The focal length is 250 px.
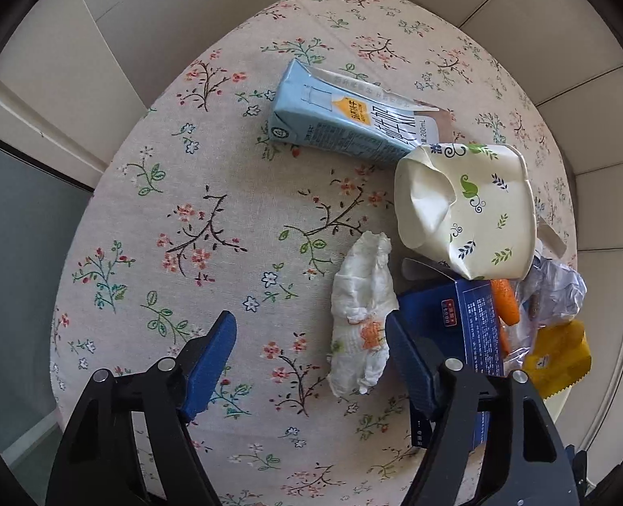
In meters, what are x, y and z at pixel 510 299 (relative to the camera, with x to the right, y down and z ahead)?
(0.146, 0.034, 0.137)

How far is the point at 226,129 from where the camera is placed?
5.54 inches

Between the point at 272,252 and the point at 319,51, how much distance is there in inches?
6.51

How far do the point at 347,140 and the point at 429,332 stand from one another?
11.8 centimetres

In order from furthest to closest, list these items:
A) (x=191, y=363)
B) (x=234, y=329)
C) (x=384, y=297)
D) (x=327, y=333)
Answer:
1. (x=327, y=333)
2. (x=384, y=297)
3. (x=234, y=329)
4. (x=191, y=363)

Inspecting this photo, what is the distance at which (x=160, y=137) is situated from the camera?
131 mm

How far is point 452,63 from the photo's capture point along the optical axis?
0.176m

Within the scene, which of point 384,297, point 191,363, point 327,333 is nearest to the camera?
point 191,363

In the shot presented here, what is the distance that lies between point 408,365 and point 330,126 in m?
0.120

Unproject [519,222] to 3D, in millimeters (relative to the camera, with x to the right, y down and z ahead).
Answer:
(119, -17, 105)

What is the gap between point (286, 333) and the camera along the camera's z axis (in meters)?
0.146

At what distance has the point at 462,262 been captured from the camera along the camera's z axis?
0.373 ft

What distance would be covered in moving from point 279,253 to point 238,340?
0.192 feet

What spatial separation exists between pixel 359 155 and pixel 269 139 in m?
0.058

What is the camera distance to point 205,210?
138 millimetres

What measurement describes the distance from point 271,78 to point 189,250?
13.2cm

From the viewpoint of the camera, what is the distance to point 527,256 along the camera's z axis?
0.103m

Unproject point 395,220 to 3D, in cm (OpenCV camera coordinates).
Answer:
(5.7, -2.2, 16.2)

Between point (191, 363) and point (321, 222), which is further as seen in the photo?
point (321, 222)

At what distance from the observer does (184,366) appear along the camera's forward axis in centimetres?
7.0

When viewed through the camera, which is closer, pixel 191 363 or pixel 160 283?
pixel 191 363

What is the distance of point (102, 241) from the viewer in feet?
0.397

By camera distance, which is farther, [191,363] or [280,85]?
[280,85]
